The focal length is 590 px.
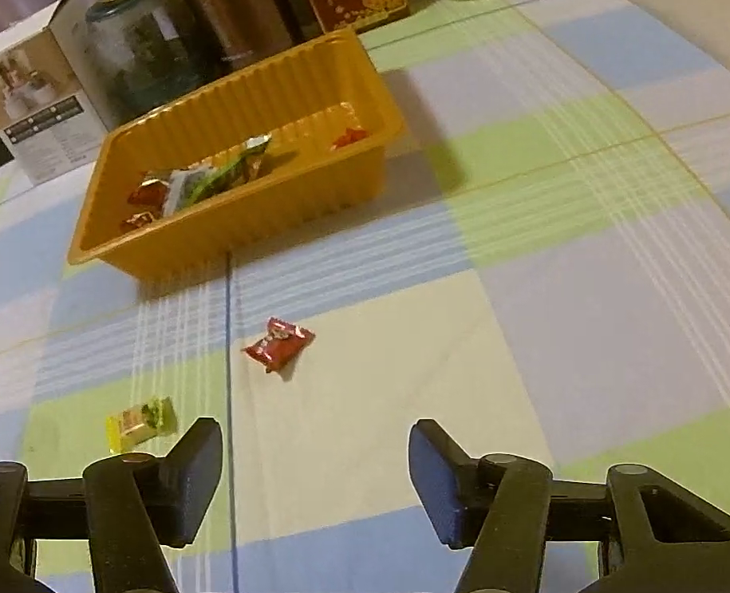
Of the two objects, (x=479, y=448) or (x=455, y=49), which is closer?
(x=479, y=448)

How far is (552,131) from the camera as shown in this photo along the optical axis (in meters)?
0.44

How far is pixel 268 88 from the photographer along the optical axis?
0.54 metres

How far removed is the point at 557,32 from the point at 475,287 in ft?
1.11

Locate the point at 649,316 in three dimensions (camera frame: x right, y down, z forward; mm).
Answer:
(163, 12, 314)

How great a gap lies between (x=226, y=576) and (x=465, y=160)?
33.8cm

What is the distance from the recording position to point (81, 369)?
426 millimetres

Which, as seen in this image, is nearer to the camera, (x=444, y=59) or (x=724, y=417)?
(x=724, y=417)

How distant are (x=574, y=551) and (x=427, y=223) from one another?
247 mm

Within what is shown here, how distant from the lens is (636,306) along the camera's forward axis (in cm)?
32.1

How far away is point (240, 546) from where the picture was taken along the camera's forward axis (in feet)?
0.97

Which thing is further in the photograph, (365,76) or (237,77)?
(237,77)

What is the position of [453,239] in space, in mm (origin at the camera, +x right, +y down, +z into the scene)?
(60, -38, 401)

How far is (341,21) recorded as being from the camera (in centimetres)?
64.1

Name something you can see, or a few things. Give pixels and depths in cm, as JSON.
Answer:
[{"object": "red candy", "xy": [278, 345], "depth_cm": 36.8}]

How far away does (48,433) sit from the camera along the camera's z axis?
0.39m

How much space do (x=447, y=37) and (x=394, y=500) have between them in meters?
0.49

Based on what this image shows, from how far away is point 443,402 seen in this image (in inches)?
12.64
